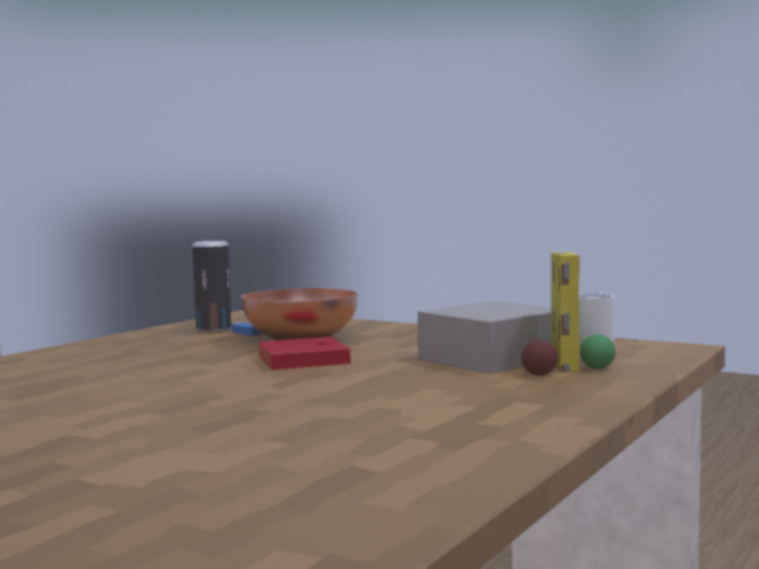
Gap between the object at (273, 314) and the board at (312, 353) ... 1.0 inches
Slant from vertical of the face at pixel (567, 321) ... 0 degrees
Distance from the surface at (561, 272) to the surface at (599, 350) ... 3.8 inches
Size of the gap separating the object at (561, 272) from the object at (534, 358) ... 0.4 inches
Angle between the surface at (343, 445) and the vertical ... 90 degrees
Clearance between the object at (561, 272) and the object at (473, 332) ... 0.3 inches
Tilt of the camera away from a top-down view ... 84 degrees
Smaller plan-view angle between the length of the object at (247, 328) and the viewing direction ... 42 degrees
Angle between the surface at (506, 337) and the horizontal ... 90 degrees
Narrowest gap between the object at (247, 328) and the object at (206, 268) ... 0.3 inches
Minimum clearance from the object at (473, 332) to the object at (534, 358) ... 0.9 inches
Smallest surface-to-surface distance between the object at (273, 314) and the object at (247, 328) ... 1.0 inches
